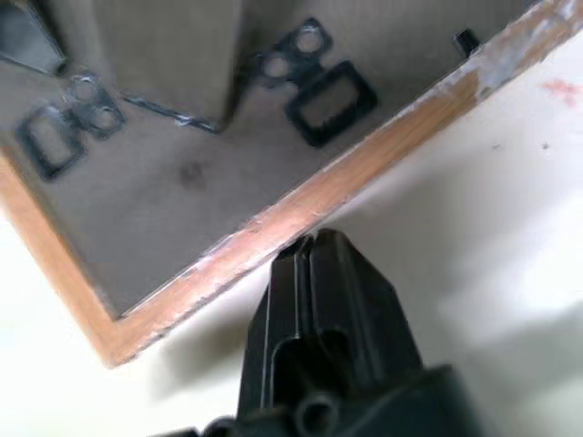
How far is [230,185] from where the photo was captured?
10.1 cm

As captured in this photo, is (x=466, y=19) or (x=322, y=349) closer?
(x=322, y=349)

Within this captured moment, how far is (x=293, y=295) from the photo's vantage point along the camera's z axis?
0.243 ft

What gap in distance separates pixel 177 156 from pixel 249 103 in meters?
0.026

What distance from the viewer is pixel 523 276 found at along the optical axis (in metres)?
0.101

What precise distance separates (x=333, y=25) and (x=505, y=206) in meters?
0.071

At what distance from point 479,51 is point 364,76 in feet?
0.092

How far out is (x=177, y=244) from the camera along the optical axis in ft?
0.336

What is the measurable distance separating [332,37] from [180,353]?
0.110m

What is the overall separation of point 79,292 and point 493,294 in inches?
4.66

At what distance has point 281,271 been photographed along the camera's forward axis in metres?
0.082

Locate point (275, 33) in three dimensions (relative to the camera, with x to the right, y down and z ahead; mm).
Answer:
(-3, -53, 103)

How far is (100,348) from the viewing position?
0.100 meters

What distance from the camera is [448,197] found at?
104mm

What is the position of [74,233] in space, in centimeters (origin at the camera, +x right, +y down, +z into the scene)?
(-6.4, 0.5, 10.8)

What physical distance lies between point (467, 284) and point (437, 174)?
0.107 ft

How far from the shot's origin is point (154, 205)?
0.105 meters

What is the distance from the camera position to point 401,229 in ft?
0.345

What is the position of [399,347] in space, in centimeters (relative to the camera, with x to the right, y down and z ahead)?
(2.0, 2.3, 6.3)
